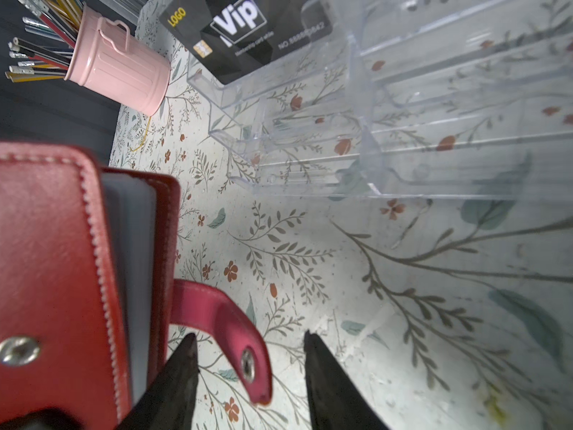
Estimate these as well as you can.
Fingertip proximity: the black VIP card or the red card holder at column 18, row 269? Return JSON.
Answer:
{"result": "red card holder"}
